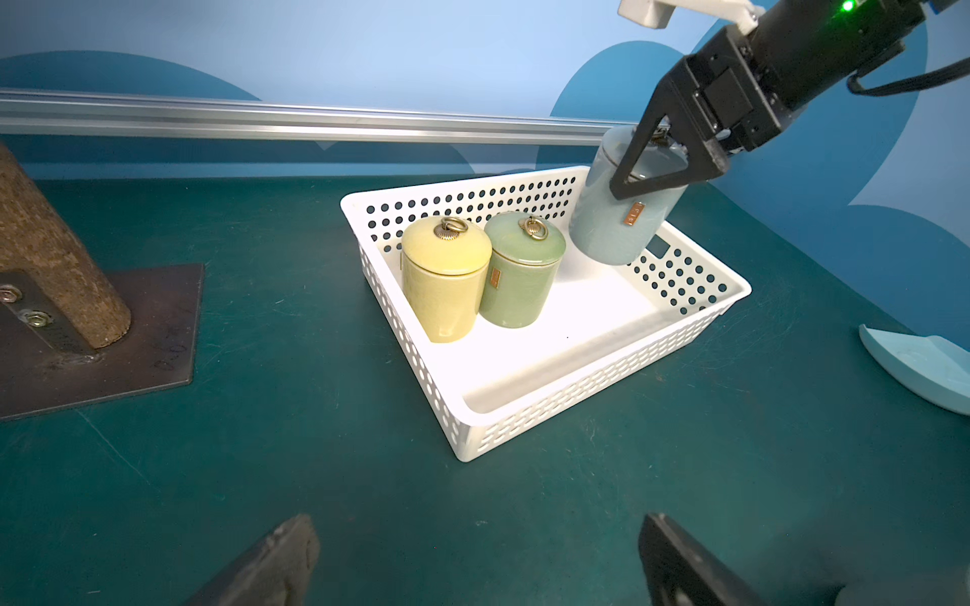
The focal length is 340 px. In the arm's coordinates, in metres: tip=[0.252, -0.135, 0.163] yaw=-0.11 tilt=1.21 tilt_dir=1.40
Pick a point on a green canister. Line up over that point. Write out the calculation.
Green canister: at (518, 276)
Going straight down, the gripper lands at: (439, 595)
Error right in the image ≈ 0.050 m
Error up in the image ≈ 0.210 m
Image right, in the arm's axes = (cos(yaw), sin(yaw)) = (cos(-0.11), sin(-0.11)) = (0.994, -0.110)
Image up, in the arm's axes = (-sin(yaw), cos(yaw)) = (0.110, 0.994)
Move = error right · image right + error up · image up = 0.050 · (0.994, -0.110) + 0.210 · (0.110, 0.994) = (0.073, 0.203) m
Target = tip + move = (0.252, -0.135) + (0.073, 0.203) = (0.325, 0.068) m
Length of the move = √(0.073² + 0.203²) = 0.216 m
Lined up already (within 0.02 m)? 0.216 ≥ 0.02, so no
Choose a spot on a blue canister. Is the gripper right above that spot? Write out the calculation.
Blue canister: at (614, 225)
Going straight down, the gripper lands at: (439, 595)
Error right in the image ≈ 0.125 m
Error up in the image ≈ 0.232 m
Image right, in the arm's axes = (cos(yaw), sin(yaw)) = (cos(-0.11), sin(-0.11)) = (0.994, -0.110)
Image up, in the arm's axes = (-sin(yaw), cos(yaw)) = (0.110, 0.994)
Move = error right · image right + error up · image up = 0.125 · (0.994, -0.110) + 0.232 · (0.110, 0.994) = (0.150, 0.217) m
Target = tip + move = (0.252, -0.135) + (0.150, 0.217) = (0.402, 0.082) m
Length of the move = √(0.150² + 0.217²) = 0.264 m
Lined up (within 0.02 m)? 0.264 ≥ 0.02, so no
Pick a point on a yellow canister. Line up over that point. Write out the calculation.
Yellow canister: at (446, 276)
Going straight down, the gripper lands at: (439, 595)
Error right in the image ≈ -0.013 m, ignoring height (the point only appears right of the landing spot because of the viewpoint)
Error up in the image ≈ 0.184 m
Image right, in the arm's axes = (cos(yaw), sin(yaw)) = (cos(-0.11), sin(-0.11)) = (0.994, -0.110)
Image up, in the arm's axes = (-sin(yaw), cos(yaw)) = (0.110, 0.994)
Move = error right · image right + error up · image up = -0.013 · (0.994, -0.110) + 0.184 · (0.110, 0.994) = (0.007, 0.184) m
Target = tip + move = (0.252, -0.135) + (0.007, 0.184) = (0.259, 0.049) m
Length of the move = √(0.007² + 0.184²) = 0.184 m
Lined up already (within 0.02 m)? 0.184 ≥ 0.02, so no
